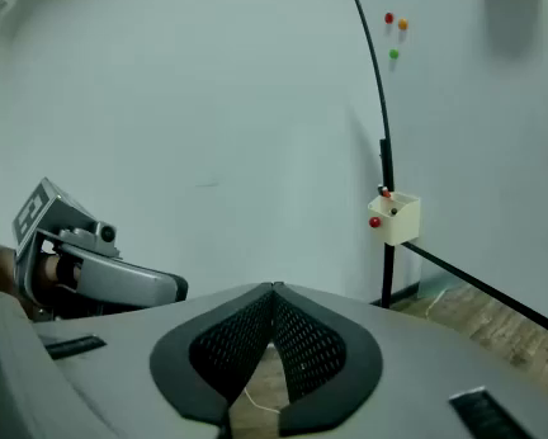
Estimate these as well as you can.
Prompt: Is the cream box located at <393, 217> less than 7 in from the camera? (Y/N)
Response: N

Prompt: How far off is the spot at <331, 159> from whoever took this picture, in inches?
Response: approx. 34.0 in

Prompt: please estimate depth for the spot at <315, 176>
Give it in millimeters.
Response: approx. 873 mm

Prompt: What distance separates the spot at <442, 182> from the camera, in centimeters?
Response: approx. 32.7 cm

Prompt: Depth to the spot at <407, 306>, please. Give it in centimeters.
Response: approx. 112.2 cm

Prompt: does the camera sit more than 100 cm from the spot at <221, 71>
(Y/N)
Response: N

